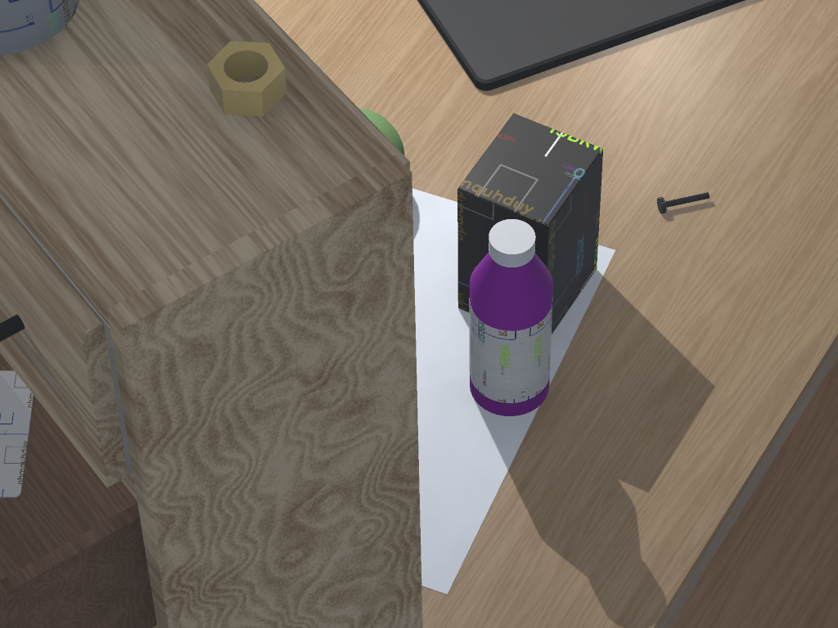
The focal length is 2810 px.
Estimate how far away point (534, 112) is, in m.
2.086
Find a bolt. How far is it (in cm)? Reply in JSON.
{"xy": [679, 201], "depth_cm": 201.9}
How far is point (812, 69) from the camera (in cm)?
211.0
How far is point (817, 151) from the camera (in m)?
2.058
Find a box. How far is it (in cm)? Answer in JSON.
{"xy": [538, 196], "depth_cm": 186.4}
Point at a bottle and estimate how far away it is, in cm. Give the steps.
Position in the image: (511, 323)
Opposite edges: (470, 317), (551, 317)
Span in pixels = 551 - 470 = 81 px
Actual span ≈ 5.4 cm
Distance = focal length * actual span / span in pixels = 2810 * 5.4 / 81 = 187.3 cm
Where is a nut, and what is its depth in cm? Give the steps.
Position in the image: (244, 65)
Opposite edges: (209, 78), (285, 78)
Span in pixels = 285 - 209 = 76 px
Actual span ≈ 3.6 cm
Distance = focal length * actual span / span in pixels = 2810 * 3.6 / 76 = 133.1 cm
